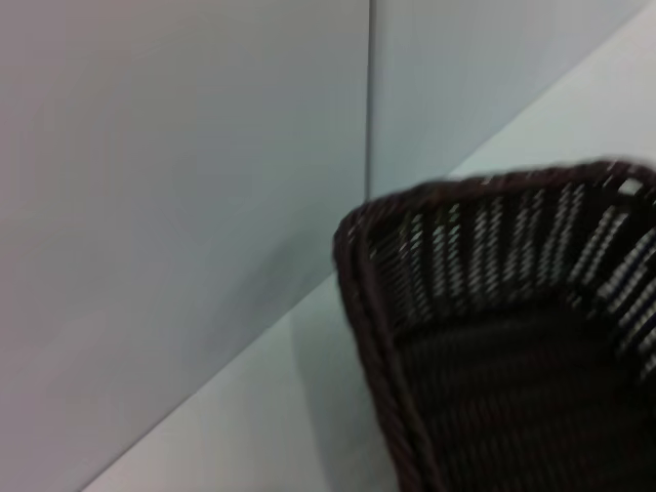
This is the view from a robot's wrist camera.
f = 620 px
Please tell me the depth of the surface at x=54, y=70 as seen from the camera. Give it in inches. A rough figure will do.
approx. 8 in
